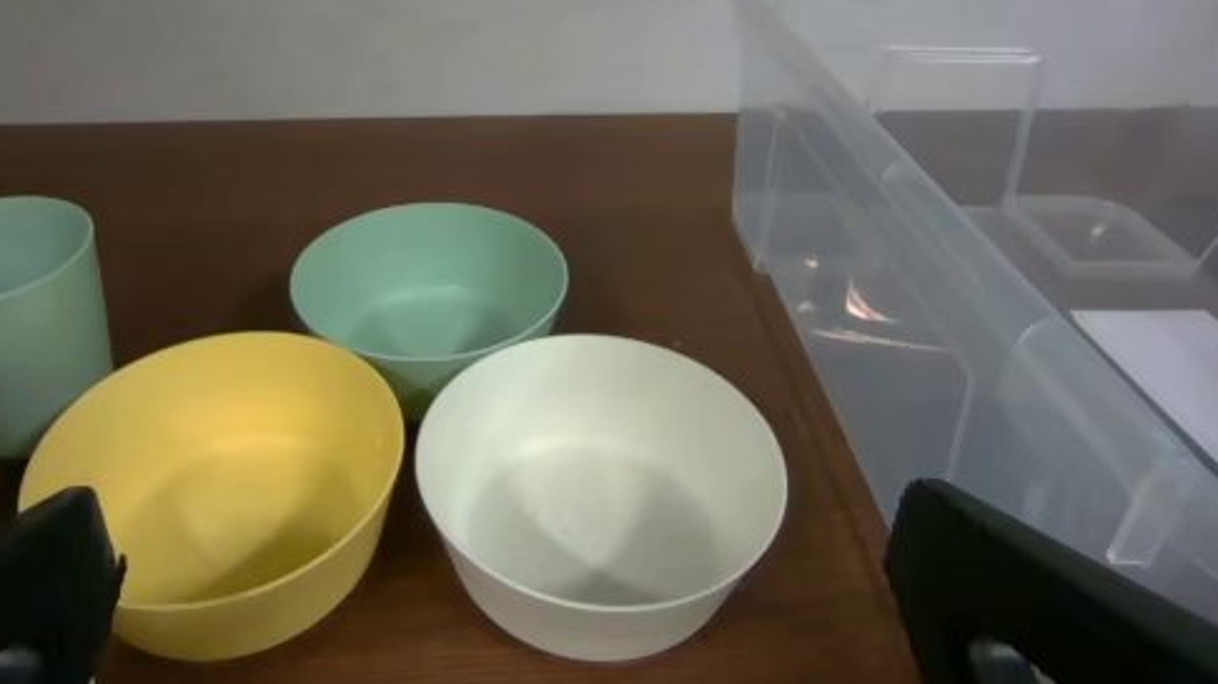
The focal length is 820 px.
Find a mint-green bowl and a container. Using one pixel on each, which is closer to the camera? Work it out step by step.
Mint-green bowl: at (434, 279), depth ≈ 41.6 cm
Container: at (600, 472), depth ≈ 31.7 cm
Depths: 31.7 < 41.6
Answer: container
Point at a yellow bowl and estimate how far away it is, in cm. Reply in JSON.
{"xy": [234, 439], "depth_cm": 32.2}
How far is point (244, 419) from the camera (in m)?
0.322
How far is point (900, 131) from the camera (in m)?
0.472
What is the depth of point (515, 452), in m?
0.317
